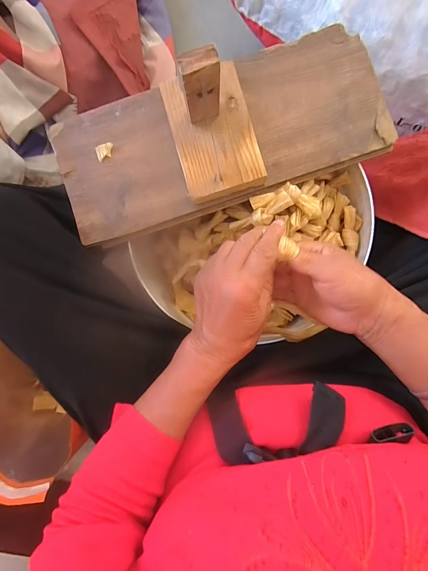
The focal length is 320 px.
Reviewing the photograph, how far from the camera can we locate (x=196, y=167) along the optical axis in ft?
1.166

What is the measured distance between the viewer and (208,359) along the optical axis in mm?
294

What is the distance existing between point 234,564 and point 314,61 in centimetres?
48.1

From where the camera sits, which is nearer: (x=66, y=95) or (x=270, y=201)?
(x=270, y=201)

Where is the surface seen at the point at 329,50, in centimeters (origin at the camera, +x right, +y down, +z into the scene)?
(13.6, -27.7, 37.1)

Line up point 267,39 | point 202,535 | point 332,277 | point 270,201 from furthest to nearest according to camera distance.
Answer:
point 267,39 > point 270,201 > point 332,277 > point 202,535

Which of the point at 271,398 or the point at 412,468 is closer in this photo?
the point at 412,468

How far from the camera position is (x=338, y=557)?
18.1cm

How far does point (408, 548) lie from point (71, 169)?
454 millimetres

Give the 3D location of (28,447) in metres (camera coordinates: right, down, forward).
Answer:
(-0.289, 0.252, 0.490)

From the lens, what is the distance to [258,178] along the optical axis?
354mm

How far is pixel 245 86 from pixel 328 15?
25.9cm

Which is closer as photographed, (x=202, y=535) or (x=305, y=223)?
(x=202, y=535)

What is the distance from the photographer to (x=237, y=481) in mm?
230

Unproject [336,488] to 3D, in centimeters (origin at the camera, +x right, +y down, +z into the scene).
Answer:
(8.3, 13.8, 21.4)

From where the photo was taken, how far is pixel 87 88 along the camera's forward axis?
639mm

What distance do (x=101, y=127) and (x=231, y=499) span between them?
0.408 metres

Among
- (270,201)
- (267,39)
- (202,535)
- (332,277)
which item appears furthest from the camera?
(267,39)

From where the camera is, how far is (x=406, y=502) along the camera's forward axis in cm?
19.9

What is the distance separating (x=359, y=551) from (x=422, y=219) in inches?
14.32

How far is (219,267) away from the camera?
296 millimetres

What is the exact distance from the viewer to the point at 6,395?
517mm

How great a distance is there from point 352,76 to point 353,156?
93mm
